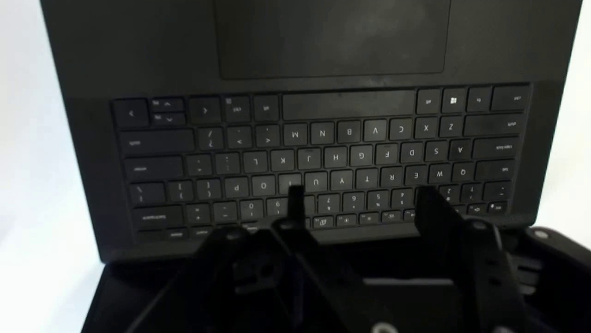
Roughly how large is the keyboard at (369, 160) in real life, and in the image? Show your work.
True size ≈ 28.5 cm
Edges: (124, 170), (518, 155)
Apparent size = √((518 − 124)² + (170 − 155)²) = 394 px
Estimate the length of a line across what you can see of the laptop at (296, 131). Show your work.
True size ≈ 33.7 cm
Edges: (71, 131), (553, 131)
Apparent size = 553 − 71 = 482 px
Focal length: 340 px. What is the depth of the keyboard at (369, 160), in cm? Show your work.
Distance = focal length × true size ÷ apparent size = 340 × 28.5 ÷ 394 = 24.6 cm
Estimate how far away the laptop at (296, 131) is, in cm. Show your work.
Distance = focal length × true size ÷ apparent size = 340 × 33.7 ÷ 482 = 23.8 cm
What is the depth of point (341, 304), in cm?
7.8
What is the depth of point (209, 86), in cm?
21.4
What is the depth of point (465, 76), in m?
0.234
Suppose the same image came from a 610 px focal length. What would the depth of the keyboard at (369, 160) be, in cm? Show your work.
Distance = focal length × true size ÷ apparent size = 610 × 28.5 ÷ 394 = 44.1 cm
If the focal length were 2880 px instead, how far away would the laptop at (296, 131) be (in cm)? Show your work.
Distance = focal length × true size ÷ apparent size = 2880 × 33.7 ÷ 482 = 201.4 cm
